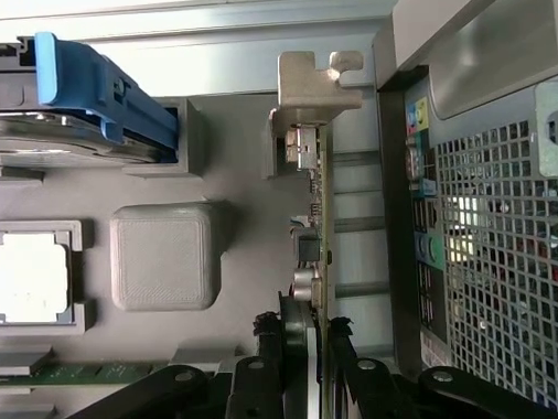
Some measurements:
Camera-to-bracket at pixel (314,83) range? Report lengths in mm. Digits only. 130
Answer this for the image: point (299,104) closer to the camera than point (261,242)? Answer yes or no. Yes
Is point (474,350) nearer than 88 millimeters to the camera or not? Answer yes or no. No
